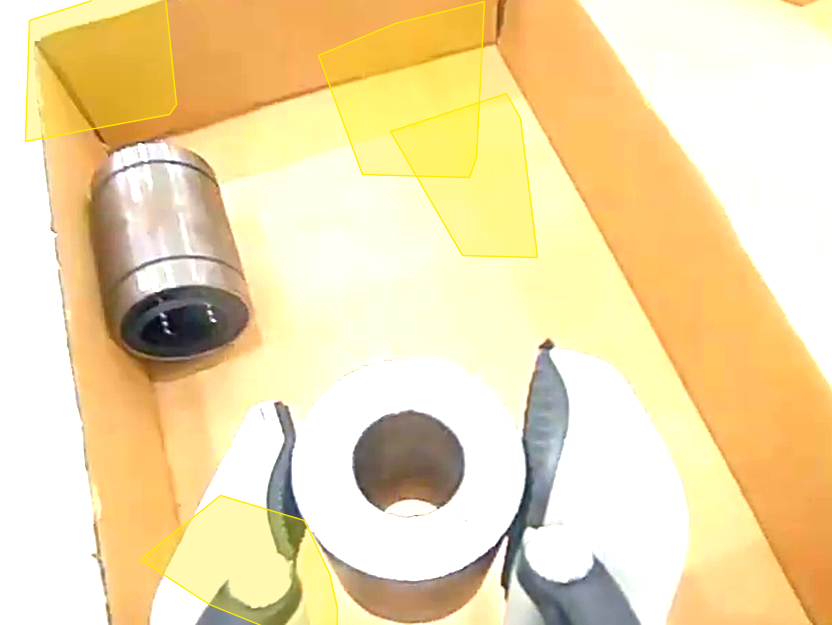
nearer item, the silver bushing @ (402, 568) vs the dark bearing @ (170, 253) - The silver bushing
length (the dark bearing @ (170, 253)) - 0.084 meters
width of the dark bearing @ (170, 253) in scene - 0.050 meters
